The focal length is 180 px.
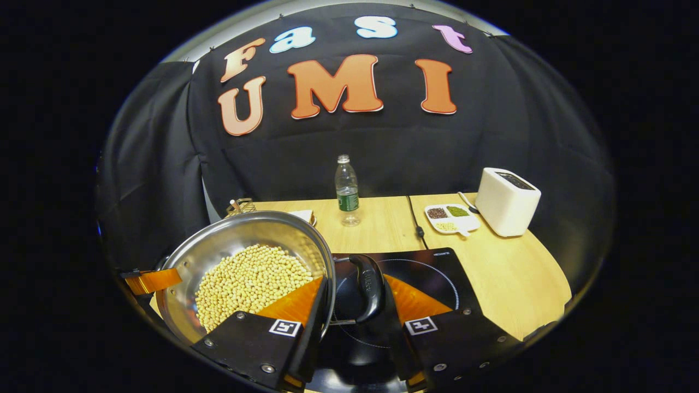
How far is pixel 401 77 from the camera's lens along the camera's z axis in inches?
13.99

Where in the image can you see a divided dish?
(452, 217)

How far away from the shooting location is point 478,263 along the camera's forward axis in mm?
226

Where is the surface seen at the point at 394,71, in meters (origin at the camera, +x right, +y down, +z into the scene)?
(0.122, -0.407, 0.346)

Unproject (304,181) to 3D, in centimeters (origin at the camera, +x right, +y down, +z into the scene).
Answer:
(-15.9, -7.5, 58.3)

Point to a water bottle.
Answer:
[347, 191]

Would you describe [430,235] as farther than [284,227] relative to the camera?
Yes

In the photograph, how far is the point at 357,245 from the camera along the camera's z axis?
331 mm

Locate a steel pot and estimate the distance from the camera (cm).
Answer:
[218,245], 20.9 cm

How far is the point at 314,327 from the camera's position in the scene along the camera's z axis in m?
0.068

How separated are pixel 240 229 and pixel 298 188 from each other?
385 mm

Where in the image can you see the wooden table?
(508,273)

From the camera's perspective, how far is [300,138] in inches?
19.61

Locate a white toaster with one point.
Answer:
(508, 202)

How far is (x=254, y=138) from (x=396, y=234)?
0.565 meters

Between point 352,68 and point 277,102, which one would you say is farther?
point 277,102

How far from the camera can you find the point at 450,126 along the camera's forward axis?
42.5cm

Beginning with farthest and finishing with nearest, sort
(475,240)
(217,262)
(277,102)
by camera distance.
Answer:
(277,102) > (475,240) > (217,262)

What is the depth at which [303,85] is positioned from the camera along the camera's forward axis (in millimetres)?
392

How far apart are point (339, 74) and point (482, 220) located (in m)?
0.570

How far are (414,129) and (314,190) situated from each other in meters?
0.399

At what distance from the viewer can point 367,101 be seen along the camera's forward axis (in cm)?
41.5

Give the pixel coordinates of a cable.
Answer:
[414,218]
